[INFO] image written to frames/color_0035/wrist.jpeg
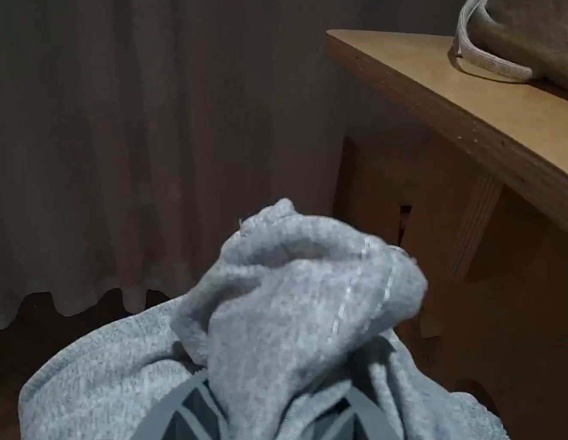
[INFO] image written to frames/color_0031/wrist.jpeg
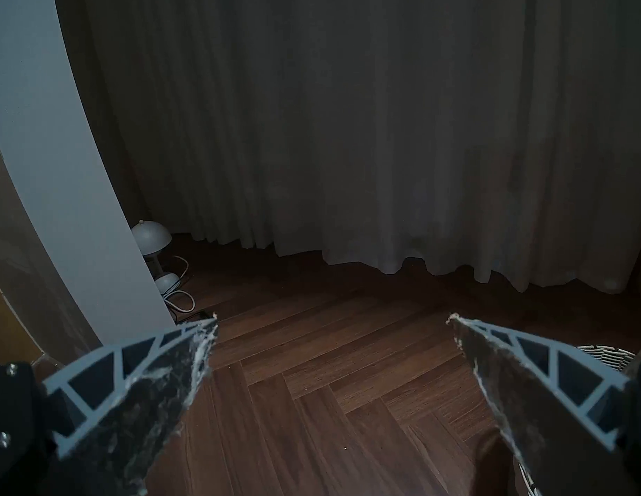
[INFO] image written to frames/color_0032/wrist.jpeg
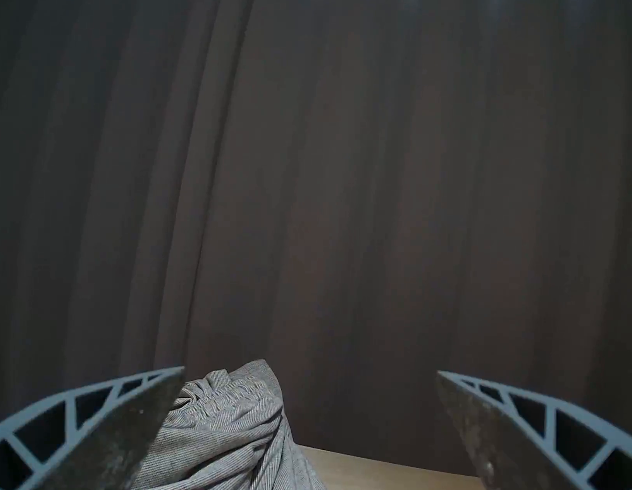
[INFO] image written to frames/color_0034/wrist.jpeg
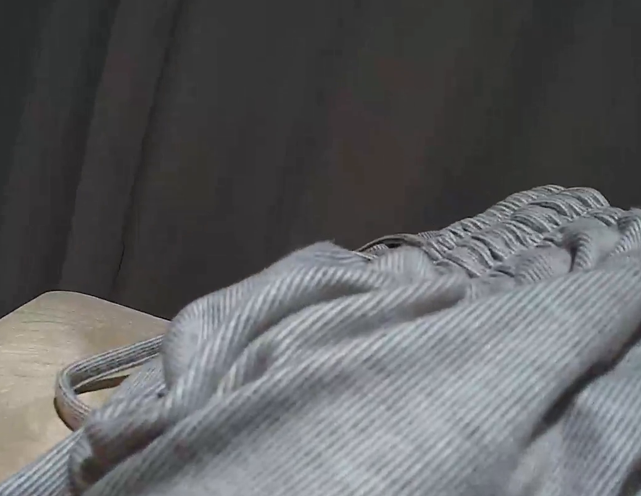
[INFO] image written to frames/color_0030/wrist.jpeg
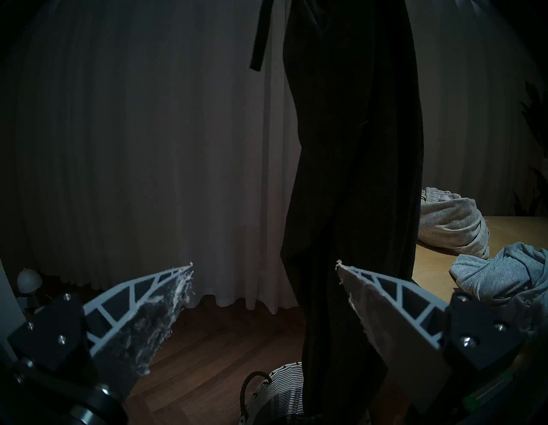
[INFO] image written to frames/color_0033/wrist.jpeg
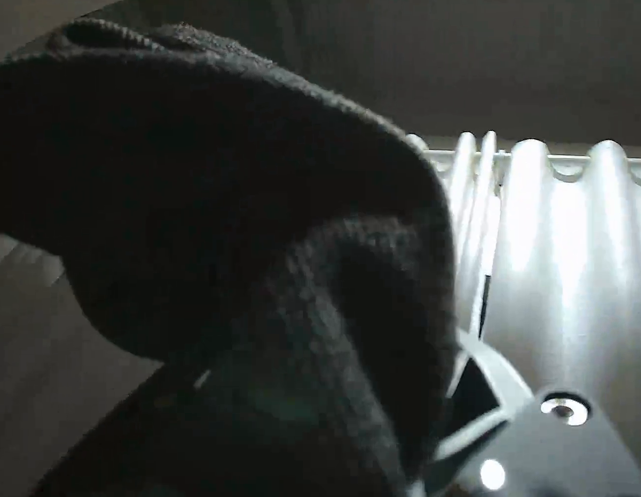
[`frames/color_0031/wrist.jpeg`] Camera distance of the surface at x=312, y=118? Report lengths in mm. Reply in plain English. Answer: The z-distance from the camera to the surface at x=312, y=118 is 1179 mm.
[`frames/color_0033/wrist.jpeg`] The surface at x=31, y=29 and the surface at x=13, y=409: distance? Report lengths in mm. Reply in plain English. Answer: The surface at x=31, y=29 and the surface at x=13, y=409 sit about 947 mm from each other.
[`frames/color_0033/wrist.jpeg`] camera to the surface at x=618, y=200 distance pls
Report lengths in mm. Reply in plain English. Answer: In camera coordinates, the surface at x=618, y=200 has a depth of 1208 mm.
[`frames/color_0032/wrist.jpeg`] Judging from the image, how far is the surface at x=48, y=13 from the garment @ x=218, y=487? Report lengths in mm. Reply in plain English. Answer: Measured point to point, the surface at x=48, y=13 and the garment @ x=218, y=487 are 1533 mm apart.
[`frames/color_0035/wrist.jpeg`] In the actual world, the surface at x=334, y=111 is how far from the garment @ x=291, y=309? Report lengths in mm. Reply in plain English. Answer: A straight line from the surface at x=334, y=111 to the garment @ x=291, y=309 would be 911 mm long.
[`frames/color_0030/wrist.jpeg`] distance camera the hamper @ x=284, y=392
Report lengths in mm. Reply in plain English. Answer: Along the camera's viewing axis, the hamper @ x=284, y=392 is 559 mm out.
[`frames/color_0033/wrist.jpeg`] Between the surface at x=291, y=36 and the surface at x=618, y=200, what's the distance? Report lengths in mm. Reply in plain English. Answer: The direct distance between the surface at x=291, y=36 and the surface at x=618, y=200 works out to 3137 mm.
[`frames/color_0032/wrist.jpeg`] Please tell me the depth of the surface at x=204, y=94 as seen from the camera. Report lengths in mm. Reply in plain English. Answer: Measured from the camera, the surface at x=204, y=94 is 995 mm away.
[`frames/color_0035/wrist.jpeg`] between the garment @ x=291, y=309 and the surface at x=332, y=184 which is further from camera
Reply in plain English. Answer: Of the garment @ x=291, y=309 and the surface at x=332, y=184, the camera is farther from the surface at x=332, y=184.
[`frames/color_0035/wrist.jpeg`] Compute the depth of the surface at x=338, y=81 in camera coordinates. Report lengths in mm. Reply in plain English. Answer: From where the picture was taken, the surface at x=338, y=81 is about 941 mm away.
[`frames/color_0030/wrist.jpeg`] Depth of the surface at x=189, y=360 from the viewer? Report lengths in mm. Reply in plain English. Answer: The surface at x=189, y=360 appears at a camera distance of 857 mm.
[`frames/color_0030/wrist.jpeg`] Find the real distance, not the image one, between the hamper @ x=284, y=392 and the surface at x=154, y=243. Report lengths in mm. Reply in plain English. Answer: Straight-line distance, the hamper @ x=284, y=392 to the surface at x=154, y=243: 954 mm.
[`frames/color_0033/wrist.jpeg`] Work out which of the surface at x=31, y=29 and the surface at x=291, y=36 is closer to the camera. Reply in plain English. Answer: Of the surface at x=31, y=29 and the surface at x=291, y=36, the one in front from the camera's view is the surface at x=31, y=29.
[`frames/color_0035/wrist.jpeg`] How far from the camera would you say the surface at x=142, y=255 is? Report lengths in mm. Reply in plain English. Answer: From the lens, the surface at x=142, y=255 is about 1021 mm away.
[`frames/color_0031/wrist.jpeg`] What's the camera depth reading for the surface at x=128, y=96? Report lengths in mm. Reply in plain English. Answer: The surface at x=128, y=96 has a depth from the camera of 1506 mm.
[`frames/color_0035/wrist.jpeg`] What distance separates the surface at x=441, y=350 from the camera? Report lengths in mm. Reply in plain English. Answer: Relative to the camera, the surface at x=441, y=350 sits at a depth of 340 mm.
